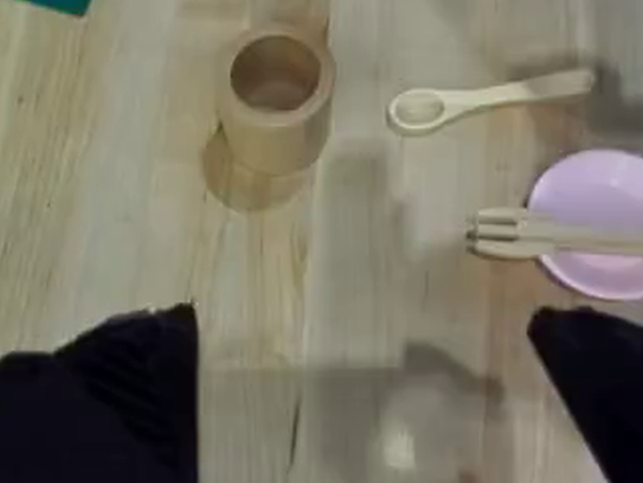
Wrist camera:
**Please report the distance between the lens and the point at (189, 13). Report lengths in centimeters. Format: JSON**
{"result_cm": 43.8}

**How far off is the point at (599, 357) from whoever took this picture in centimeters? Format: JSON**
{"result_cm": 15.5}

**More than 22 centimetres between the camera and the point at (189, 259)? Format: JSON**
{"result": true}

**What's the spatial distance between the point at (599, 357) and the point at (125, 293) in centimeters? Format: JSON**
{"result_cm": 27.6}

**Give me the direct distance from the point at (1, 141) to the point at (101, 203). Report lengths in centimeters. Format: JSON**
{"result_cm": 7.4}

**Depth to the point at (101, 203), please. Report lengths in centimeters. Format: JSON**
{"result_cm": 39.6}

